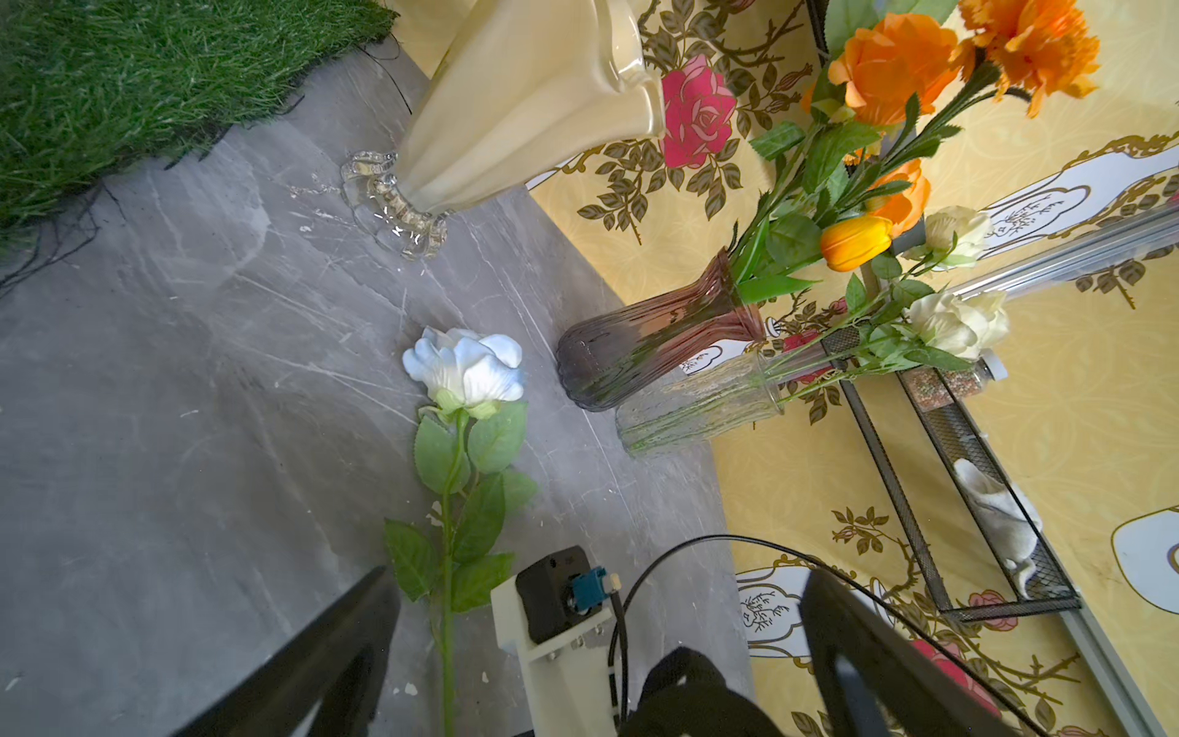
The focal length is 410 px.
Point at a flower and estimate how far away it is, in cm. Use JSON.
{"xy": [697, 98], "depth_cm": 52.7}
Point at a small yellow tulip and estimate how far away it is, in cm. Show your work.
Pixel: (857, 239)
Opposite edges: (848, 220), (868, 260)
Size in the image = sqrt((868 - 848)**2 + (260 - 220)**2) = 45 px
Real size ~ 3.1 cm
Depth = focal length * real size / size in the image = 410 * 3.1 / 45 = 28.2 cm
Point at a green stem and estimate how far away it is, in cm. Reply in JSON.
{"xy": [460, 418], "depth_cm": 31.1}
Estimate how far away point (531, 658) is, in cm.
19.8
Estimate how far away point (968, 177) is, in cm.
60.7
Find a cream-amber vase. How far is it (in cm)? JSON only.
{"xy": [542, 88], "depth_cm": 23.9}
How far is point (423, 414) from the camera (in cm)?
30.3
